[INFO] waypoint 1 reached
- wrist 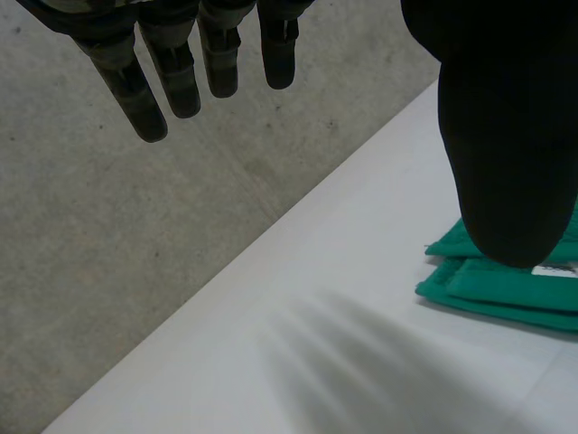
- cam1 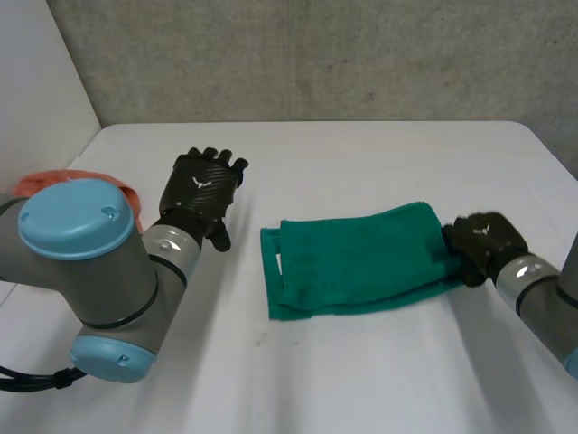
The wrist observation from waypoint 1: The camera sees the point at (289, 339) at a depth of 34 centimeters.
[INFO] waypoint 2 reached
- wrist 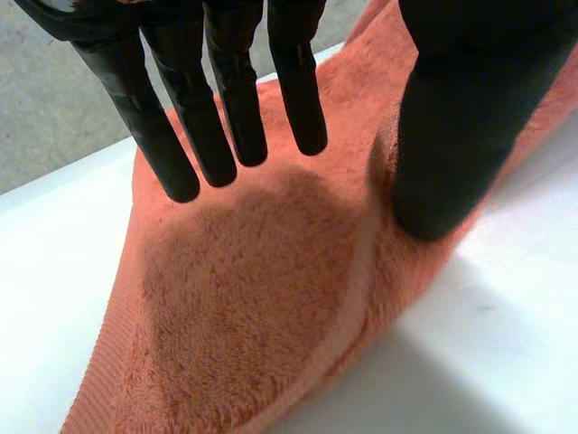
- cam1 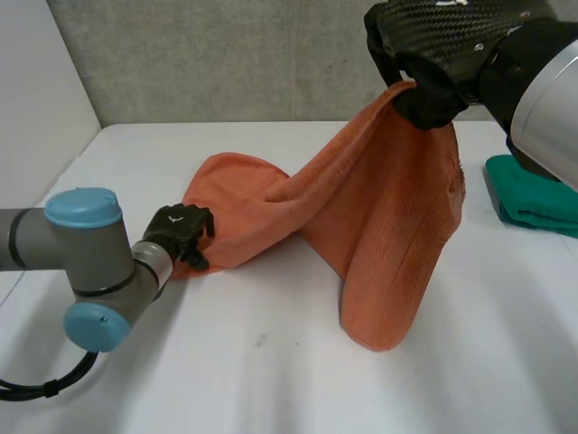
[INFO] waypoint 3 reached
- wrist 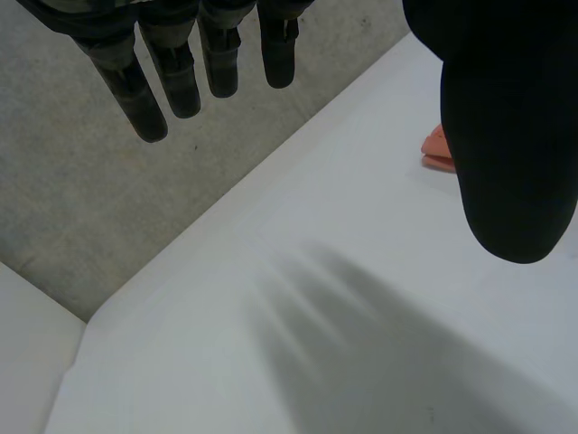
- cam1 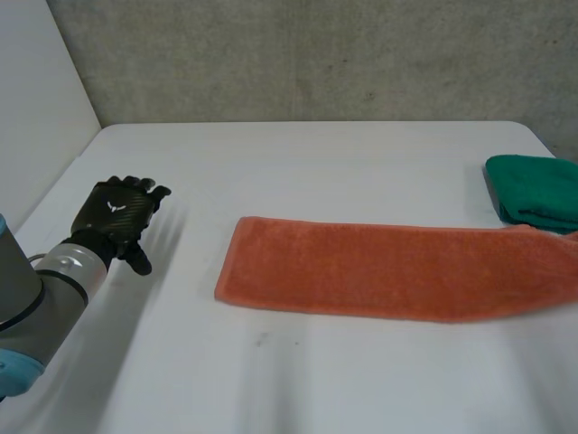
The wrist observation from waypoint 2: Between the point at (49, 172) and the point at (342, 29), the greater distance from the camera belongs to the point at (342, 29).
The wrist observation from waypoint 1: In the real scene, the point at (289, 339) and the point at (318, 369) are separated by 6 centimeters, point to point.
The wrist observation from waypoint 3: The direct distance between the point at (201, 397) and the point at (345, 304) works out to 13 centimeters.
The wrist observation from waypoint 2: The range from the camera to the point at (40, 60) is 48 centimeters.
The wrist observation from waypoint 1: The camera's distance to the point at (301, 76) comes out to 69 centimeters.
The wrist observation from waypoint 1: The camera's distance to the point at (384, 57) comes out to 76 centimeters.
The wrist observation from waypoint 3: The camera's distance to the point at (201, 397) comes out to 26 centimeters.
